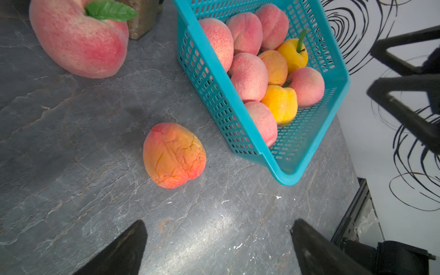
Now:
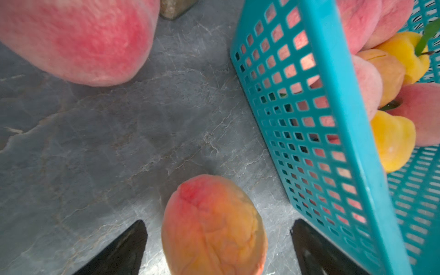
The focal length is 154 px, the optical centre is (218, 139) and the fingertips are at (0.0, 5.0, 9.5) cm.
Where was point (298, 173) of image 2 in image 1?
[232, 127]
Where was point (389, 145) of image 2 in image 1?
[281, 103]
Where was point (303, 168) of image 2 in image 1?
[234, 122]
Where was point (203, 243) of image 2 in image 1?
[165, 147]
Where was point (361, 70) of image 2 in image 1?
[250, 60]
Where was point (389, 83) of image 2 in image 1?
[278, 69]
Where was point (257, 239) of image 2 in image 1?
[196, 147]
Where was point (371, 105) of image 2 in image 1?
[259, 79]
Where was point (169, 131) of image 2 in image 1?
[141, 107]
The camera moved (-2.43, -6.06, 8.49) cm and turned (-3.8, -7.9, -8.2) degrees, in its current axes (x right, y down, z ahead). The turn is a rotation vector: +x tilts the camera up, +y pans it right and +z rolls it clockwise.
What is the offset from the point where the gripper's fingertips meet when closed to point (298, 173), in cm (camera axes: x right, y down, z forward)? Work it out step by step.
Match in image 1: (232, 127)
Lens distortion: small
Without the rotation = (232, 127) rotated by (3.8, 7.9, 8.2) degrees = (256, 120)
Disparity in y = 120 - 173 = -53 px
Pixels from centre = 120 - 139 = -19 px
Depth = (focal length * move down - pixels from centre * move ahead) / disparity = (154 * (-6.06) - (-19) * 8.49) / (-53) = (-933.24 - (-161.31)) / (-53) = -771.93 / (-53) = 14.6 cm
Right of the camera: about 7.6 cm
Down from the camera: about 3.0 cm
From the fingertips = (right, down, depth) - fingertips = (7.6, 3.0, 14.6) - (0.0, 5.0, 9.5) = (7.6, -2.0, 5.1) cm
Between the fingers? no
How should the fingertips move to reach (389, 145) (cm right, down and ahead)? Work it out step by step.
Match in image 1: (281, 103)
Lens distortion: small
Without the rotation = (281, 103) rotated by (3.8, 7.9, 8.2) degrees = (315, 101)
Disparity in x = 315 - 389 = -74 px
Pixels from centre = 315 - 218 = 97 px
Depth = (focal length * move right - pixels from centre * move ahead) / disparity = (154 * (-2.43) - 97 * 8.49) / (-74) = (-374.22 - 823.53) / (-74) = -1197.75 / (-74) = 16.2 cm
Right of the camera = (x - centre x) * depth / focal length = (389 - 218) * 16.2 / 154 = 18.0 cm
Down from the camera = (y - centre y) * depth / focal length = (145 - 139) * 16.2 / 154 = 0.6 cm
From the fingertips = (right, down, depth) - fingertips = (18.0, 0.6, 16.2) - (0.0, 5.0, 9.5) = (18.0, -4.4, 6.7) cm
Between the fingers? no
